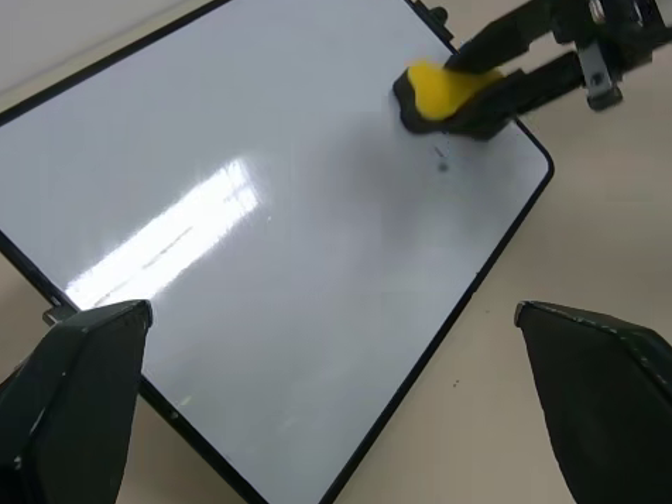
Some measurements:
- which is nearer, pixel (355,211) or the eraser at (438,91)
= pixel (355,211)
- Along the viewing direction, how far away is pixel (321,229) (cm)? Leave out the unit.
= 23.9
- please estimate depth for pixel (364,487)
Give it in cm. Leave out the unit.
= 20.9
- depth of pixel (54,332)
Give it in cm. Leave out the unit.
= 7.3
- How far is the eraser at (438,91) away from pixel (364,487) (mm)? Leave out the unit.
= 195
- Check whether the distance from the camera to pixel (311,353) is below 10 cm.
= Nope.
